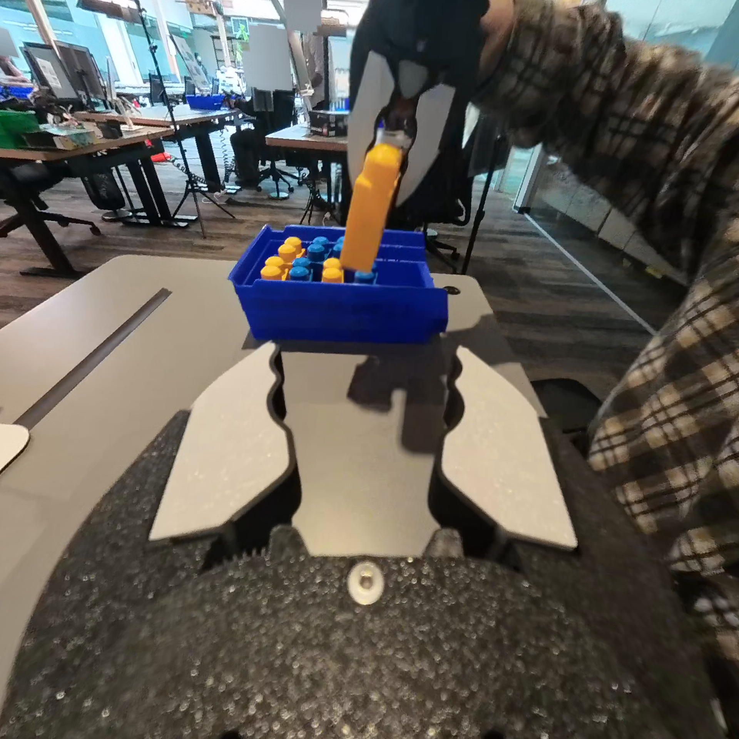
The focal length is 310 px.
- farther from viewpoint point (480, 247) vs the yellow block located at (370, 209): point (480, 247)
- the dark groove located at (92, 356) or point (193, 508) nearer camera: point (193, 508)
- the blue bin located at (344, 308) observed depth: 42 centimetres
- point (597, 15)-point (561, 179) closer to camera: point (597, 15)
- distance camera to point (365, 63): 24 centimetres
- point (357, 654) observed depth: 4 centimetres
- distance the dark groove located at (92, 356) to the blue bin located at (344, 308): 35 centimetres
